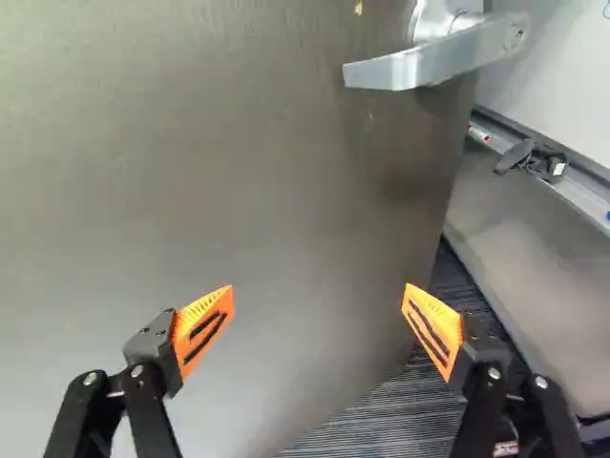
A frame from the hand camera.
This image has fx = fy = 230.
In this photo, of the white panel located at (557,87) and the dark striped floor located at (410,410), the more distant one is the dark striped floor.
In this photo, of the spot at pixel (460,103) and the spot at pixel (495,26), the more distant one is the spot at pixel (460,103).
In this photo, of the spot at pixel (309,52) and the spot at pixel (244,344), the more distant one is the spot at pixel (244,344).
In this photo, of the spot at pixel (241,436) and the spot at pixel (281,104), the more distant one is the spot at pixel (241,436).
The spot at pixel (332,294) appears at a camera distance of 336 millimetres.
